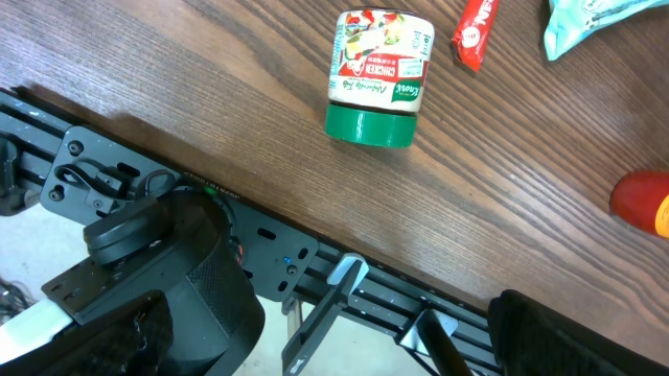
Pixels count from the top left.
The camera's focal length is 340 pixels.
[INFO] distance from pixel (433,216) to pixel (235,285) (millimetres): 224
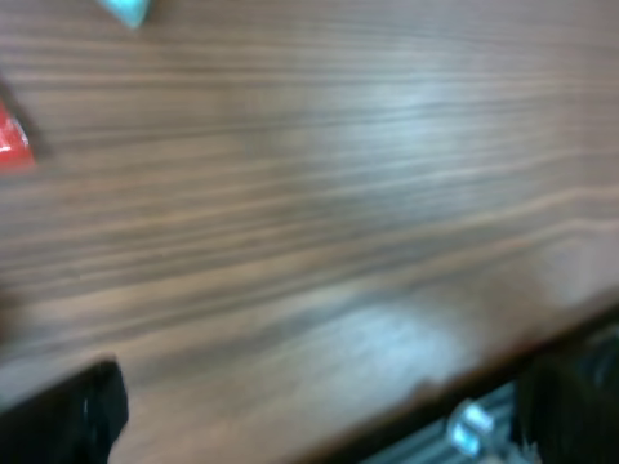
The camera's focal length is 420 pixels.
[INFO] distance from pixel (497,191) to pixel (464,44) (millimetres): 93
